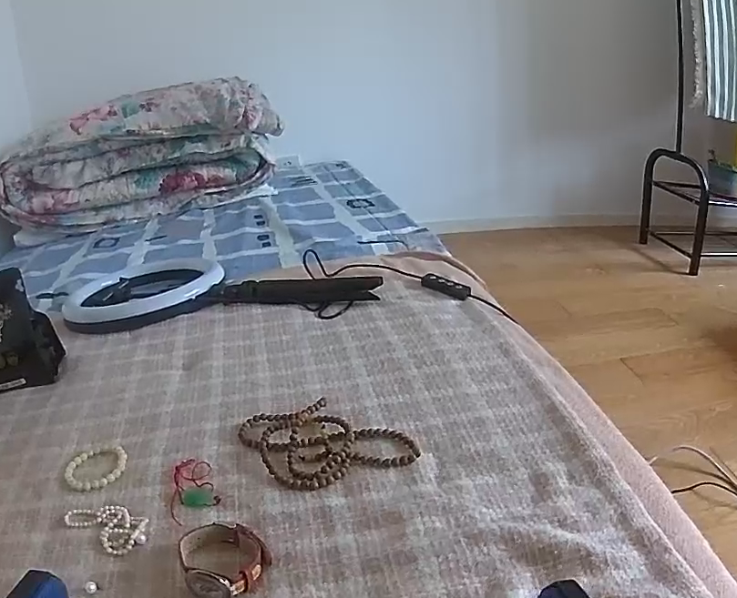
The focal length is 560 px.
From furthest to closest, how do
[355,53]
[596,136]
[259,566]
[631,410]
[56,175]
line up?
1. [596,136]
2. [355,53]
3. [56,175]
4. [631,410]
5. [259,566]

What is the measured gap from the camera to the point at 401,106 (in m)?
1.861

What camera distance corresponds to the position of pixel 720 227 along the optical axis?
6.885ft

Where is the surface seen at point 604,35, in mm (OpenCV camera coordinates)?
(921, -1055, 1872)

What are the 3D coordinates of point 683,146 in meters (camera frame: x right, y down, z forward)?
(1.230, -0.647, 1.900)

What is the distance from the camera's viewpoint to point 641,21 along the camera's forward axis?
6.133 feet

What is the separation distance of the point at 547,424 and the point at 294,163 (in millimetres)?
1548

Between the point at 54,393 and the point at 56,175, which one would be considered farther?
the point at 56,175

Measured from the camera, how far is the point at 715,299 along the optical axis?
1.534 meters

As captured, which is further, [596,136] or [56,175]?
[596,136]

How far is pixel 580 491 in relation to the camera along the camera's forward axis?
1.285ft

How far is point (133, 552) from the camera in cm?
35.0

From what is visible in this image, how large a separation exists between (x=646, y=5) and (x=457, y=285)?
6.330 feet

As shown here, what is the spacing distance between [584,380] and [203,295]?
0.818m

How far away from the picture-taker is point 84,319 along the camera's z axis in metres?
0.696

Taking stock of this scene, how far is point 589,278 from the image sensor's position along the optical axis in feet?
5.483

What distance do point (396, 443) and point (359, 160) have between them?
156.4 cm

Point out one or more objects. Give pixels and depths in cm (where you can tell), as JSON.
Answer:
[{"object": "red-corded green pendant", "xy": [194, 494], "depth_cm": 40.3}, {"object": "clothes rack", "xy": [680, 54], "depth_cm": 156.3}, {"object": "cream bead bracelet", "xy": [97, 467]}, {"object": "pearl strand", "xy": [110, 528]}, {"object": "wristwatch", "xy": [221, 562], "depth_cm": 34.3}]
